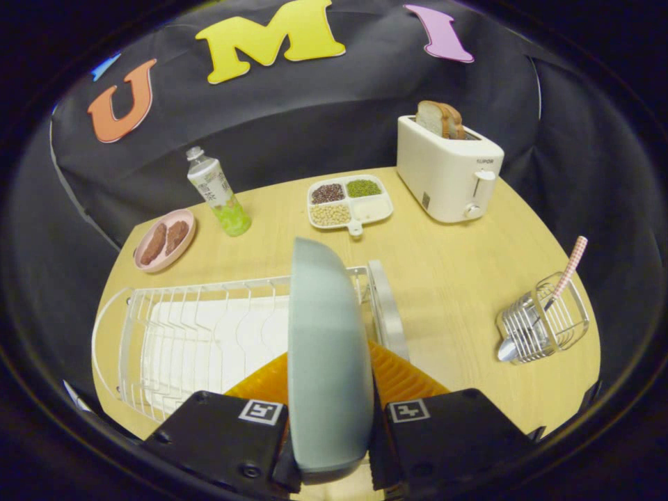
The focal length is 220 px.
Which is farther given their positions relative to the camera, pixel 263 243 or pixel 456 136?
pixel 263 243

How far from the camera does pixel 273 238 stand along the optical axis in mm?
427

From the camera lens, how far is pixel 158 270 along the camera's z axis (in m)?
0.40

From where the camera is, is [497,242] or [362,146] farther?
[362,146]

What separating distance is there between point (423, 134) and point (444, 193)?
0.12 meters

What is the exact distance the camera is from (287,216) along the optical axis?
0.47 metres

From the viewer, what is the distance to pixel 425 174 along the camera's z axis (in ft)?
1.15

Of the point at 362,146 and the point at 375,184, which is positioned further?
the point at 362,146

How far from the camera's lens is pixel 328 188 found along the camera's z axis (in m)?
0.50

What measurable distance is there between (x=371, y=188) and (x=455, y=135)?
0.23m

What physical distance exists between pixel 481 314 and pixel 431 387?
0.26 m

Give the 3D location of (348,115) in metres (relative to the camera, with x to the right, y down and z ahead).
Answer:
(0.036, -0.397, 0.475)

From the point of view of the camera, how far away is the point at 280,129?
0.48m

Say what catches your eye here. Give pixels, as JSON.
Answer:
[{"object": "upright plate", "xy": [326, 348]}]

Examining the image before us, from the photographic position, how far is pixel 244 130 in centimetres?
46.5

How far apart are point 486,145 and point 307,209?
387 mm

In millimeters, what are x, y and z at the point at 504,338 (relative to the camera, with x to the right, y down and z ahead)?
(230, 134, 212)

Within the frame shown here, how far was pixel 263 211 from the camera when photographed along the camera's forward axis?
1.628 feet
